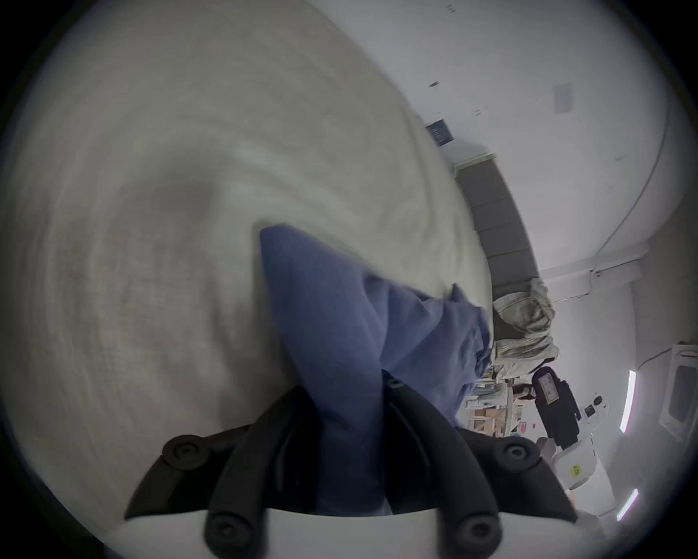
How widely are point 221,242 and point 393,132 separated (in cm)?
37.2

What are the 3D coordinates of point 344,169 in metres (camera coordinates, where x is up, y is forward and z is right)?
(0.093, 0.158, -0.005)

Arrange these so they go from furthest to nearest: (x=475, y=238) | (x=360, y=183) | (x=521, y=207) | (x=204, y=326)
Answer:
1. (x=521, y=207)
2. (x=475, y=238)
3. (x=360, y=183)
4. (x=204, y=326)

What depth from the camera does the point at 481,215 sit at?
0.944m

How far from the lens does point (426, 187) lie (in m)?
0.372

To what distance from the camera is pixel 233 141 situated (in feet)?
0.270

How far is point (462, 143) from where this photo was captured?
0.966 metres

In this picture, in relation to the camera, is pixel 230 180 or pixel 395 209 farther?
pixel 395 209

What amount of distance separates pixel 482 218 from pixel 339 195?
3.610ft

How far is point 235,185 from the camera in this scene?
0.084 meters

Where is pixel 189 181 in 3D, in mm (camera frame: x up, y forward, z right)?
(42, 65, -68)

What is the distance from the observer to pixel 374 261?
0.168m

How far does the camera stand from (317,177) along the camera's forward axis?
0.131m

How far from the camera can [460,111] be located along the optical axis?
0.762 m

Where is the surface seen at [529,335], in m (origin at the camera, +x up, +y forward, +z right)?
(-0.236, 0.647, 0.768)

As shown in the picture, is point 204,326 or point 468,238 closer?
point 204,326

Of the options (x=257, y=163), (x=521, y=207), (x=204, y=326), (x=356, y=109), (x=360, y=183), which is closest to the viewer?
(x=204, y=326)

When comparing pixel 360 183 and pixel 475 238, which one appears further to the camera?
pixel 475 238

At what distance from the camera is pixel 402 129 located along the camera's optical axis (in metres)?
0.379

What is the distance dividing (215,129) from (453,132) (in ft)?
4.343

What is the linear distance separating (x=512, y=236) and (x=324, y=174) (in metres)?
1.086

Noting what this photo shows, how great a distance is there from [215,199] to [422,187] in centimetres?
36.6

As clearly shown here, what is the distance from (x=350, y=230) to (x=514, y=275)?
3.278 ft
